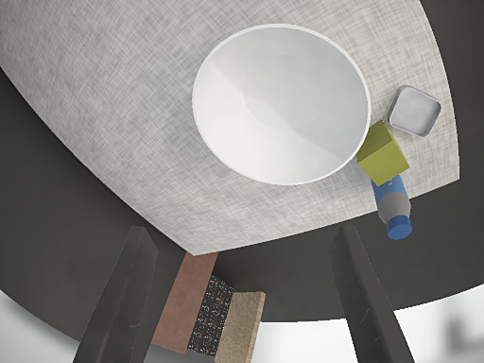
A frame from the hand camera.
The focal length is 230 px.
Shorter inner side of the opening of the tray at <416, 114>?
~5.2 centimetres.

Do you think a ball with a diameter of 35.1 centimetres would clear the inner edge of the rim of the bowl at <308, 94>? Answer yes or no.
No.

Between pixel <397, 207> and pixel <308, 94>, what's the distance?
~16.5 centimetres.

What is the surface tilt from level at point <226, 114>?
~50°.

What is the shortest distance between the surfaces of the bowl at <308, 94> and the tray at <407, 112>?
~5.6 centimetres.

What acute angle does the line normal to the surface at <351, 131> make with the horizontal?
~22°.

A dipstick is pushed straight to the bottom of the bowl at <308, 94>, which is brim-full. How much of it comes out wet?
~5.9 centimetres.

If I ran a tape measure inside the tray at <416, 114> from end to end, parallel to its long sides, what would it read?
~6.3 centimetres.

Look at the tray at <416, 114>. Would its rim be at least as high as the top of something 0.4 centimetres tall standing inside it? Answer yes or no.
Yes.

